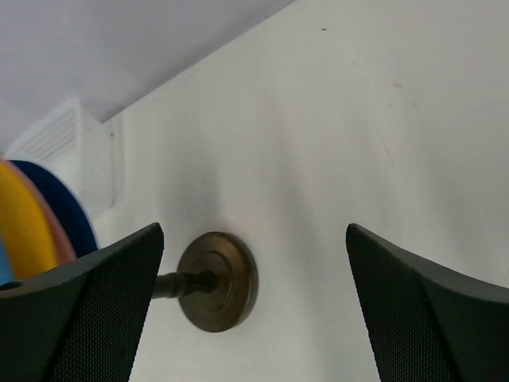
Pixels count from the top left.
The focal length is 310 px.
Query: How much approach distance remains between the fingertips and the dark blue brim in inches? No need to be exact. Leave out the unit.
Result: 2
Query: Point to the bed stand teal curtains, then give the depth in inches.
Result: not in the image
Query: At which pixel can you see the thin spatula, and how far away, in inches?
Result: can't see any thin spatula
Query: Where in the image do you see the yellow-orange brim, and how far from the camera (in inches)?
Result: (20,216), 8 inches
